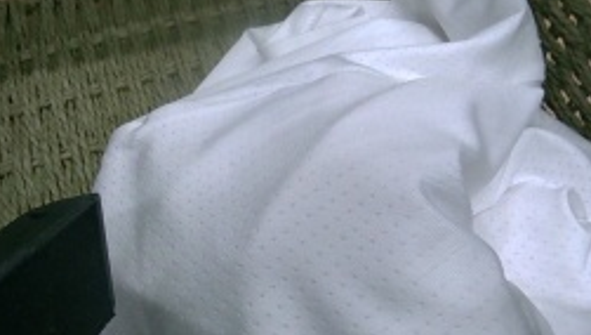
[request] Would you say the white cloth at (359,244) lies more than 5 cm from where the camera is?
[reply] Yep
[request] Is pixel (554,201) located more distant from the camera compared to pixel (281,149)?
[reply] Yep
[request] What's the range from the camera to pixel (507,267)?
[reply] 12.5 cm
[request] Less than 6 cm from the camera: is that where pixel (488,161) is?
[reply] Nope
[request] Now determine: pixel (497,100) or pixel (229,255), which is farther from the camera?
[reply] Pixel (497,100)
[request] How far back from the lens is pixel (22,279)?
[reply] 6.8 cm
[request] How far would I have to move to get from pixel (281,149) to the white cloth at (359,244) in a straight line?
[reply] 2.8 cm
